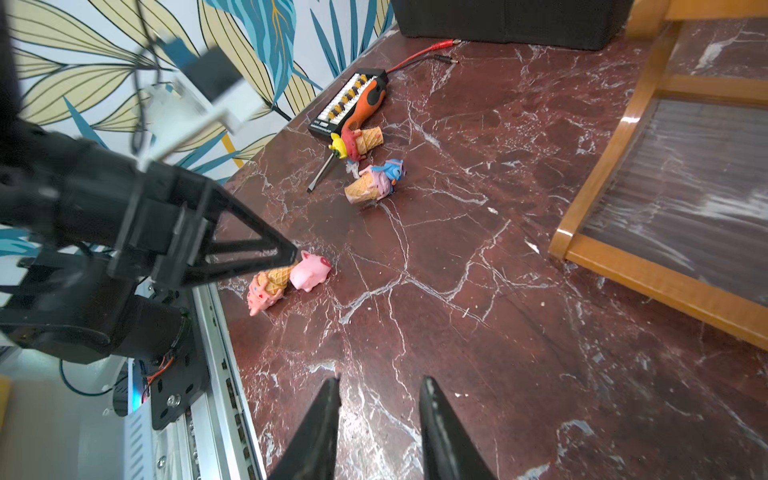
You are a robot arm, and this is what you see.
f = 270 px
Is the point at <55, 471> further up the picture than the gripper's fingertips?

no

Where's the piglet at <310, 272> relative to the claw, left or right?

left

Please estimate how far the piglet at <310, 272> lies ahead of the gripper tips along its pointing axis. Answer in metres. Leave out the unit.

0.183

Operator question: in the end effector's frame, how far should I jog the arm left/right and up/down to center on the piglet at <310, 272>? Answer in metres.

left 0.075 and down 0.076

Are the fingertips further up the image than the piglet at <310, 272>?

no

